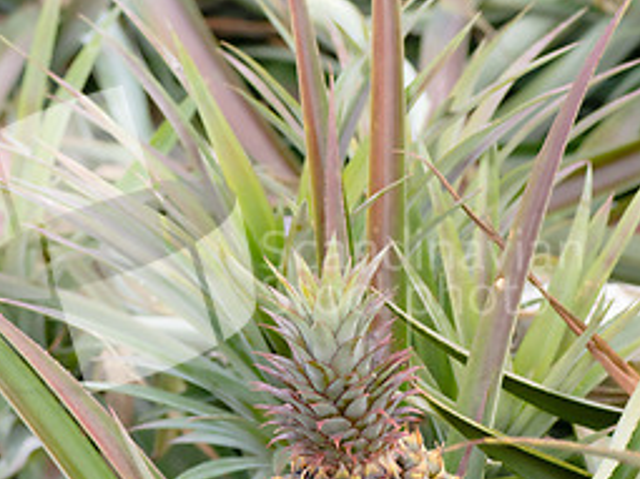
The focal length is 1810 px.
camera depth of the pineapple crown:
96.6cm.
the spot at [181, 242] behind the spot at [335, 357] (depth):
25.5cm.
the spot at [199, 211] camera distance:
125.5cm.
the spot at [375, 465] distance to camera:
100.5cm.
